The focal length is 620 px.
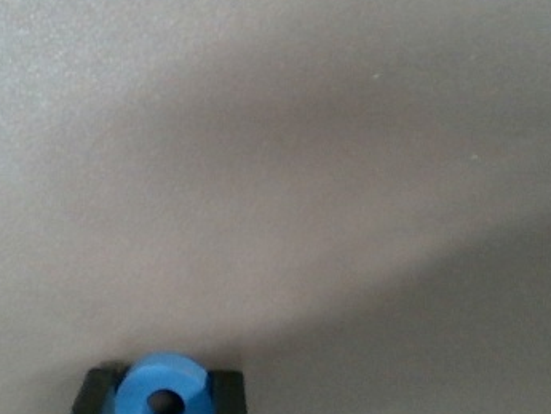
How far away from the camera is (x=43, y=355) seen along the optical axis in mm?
156

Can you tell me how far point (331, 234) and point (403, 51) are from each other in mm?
46

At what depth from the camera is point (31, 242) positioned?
15.0 centimetres

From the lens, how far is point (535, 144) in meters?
0.15

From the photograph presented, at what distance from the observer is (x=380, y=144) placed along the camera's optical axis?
0.15 meters

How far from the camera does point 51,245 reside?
15.0 cm

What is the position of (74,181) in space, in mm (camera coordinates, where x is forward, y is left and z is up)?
(147, 49, 6)

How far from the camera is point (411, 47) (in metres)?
0.14

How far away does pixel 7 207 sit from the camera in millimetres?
148

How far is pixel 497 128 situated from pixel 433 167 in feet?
0.06

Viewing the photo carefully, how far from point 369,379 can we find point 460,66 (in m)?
0.08

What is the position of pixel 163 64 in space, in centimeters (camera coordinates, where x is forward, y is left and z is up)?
(14.2, 2.6, 3.3)

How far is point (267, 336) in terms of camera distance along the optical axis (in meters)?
0.16

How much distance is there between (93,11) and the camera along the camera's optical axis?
5.46 inches

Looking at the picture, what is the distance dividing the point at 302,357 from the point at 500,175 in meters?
0.07

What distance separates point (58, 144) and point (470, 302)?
0.353 feet

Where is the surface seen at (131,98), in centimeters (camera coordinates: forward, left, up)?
(14.3, 3.4, 2.6)
